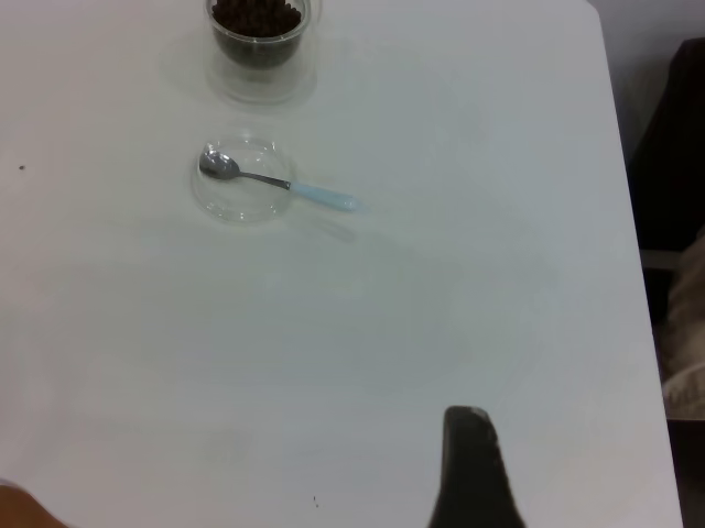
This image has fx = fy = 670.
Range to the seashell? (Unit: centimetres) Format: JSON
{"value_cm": null}
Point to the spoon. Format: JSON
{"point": [324, 197]}
